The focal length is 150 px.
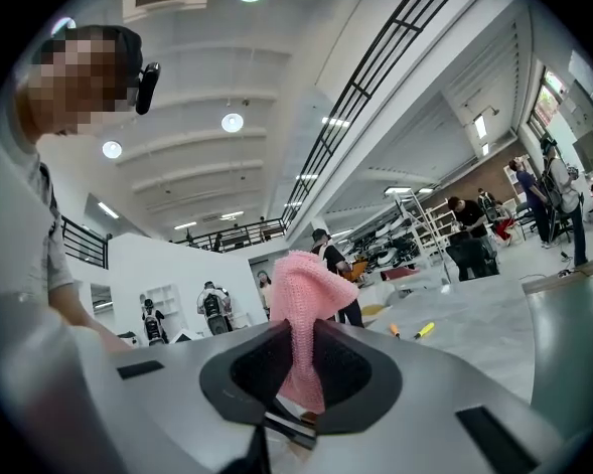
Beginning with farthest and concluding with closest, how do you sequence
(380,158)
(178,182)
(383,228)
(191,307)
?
(178,182), (191,307), (380,158), (383,228)

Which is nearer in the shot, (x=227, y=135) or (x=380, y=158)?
(x=380, y=158)

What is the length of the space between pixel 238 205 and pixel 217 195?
54.69 inches

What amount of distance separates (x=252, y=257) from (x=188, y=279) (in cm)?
227.5

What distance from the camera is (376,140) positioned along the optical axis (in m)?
1.776

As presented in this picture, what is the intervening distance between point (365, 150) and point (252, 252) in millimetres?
4550

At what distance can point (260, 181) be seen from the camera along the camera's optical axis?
23.332 feet

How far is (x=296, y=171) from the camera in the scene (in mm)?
7285

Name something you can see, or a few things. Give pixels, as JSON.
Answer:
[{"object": "pink cloth", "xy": [302, 294]}]

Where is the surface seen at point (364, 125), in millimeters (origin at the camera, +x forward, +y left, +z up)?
(1771, -944, 1596)

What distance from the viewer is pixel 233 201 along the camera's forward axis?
757.1 centimetres

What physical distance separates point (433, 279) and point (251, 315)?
3.760 metres

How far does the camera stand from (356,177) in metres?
2.698

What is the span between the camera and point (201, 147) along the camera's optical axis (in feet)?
14.836

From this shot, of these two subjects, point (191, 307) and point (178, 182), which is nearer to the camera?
point (191, 307)

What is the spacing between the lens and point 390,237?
2048 millimetres

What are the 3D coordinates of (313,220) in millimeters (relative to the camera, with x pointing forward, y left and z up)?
(3888, -441, 418)

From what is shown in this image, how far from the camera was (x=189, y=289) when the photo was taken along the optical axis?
3.110m
